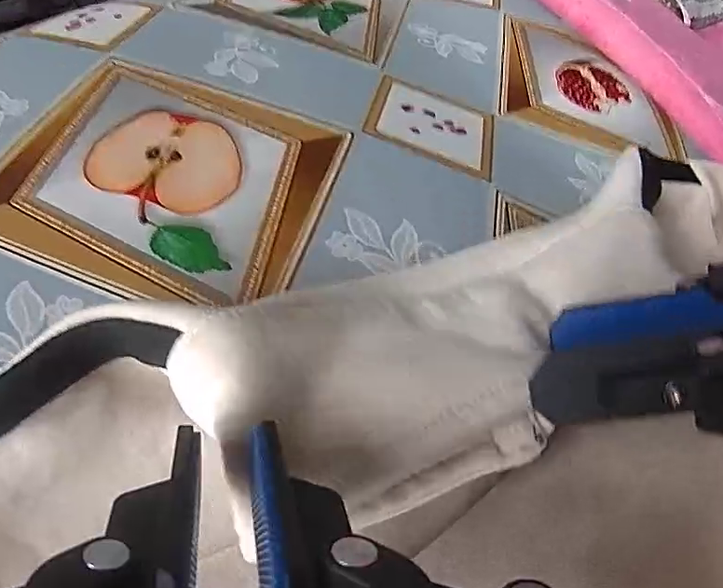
Which is nearest the camera out of the spot at pixel (688, 319) and the spot at pixel (218, 116)?
the spot at pixel (688, 319)

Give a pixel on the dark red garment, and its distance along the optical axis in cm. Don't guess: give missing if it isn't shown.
missing

I want to know how far the fruit-patterned tablecloth at (47, 128) is from the spot at pixel (449, 181). Don't guess: give missing if it isn't shown.
approx. 18.9 centimetres

